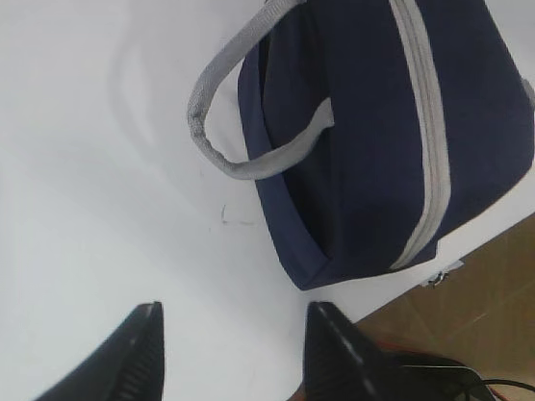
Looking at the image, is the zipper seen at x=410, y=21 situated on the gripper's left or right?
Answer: Right.
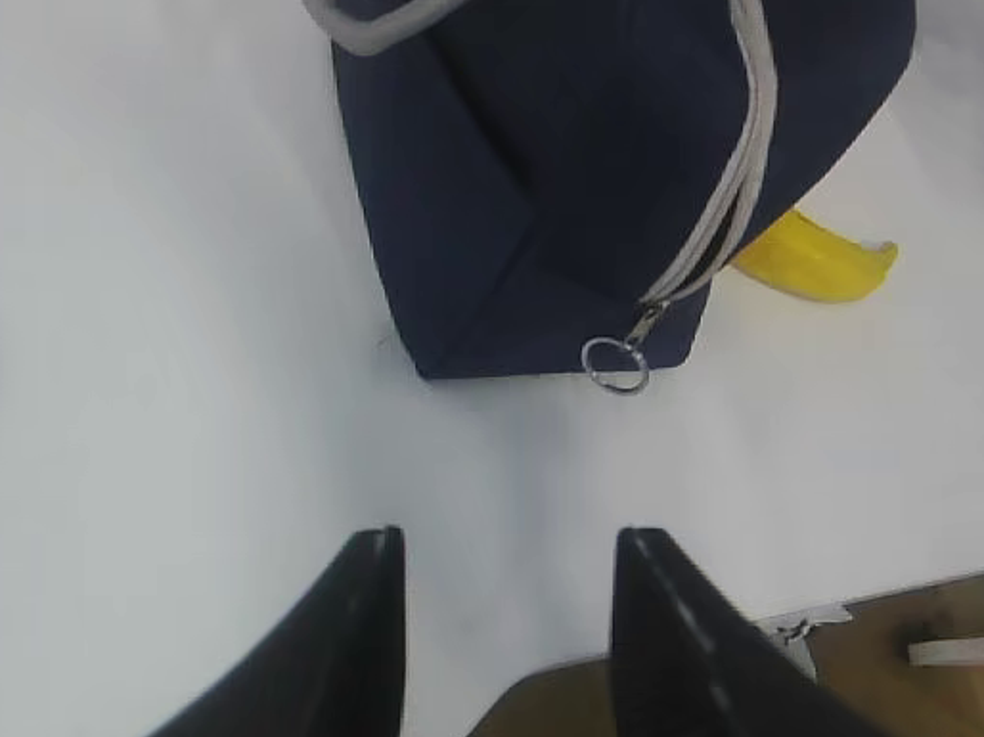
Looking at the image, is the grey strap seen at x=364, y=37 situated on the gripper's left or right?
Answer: Left.
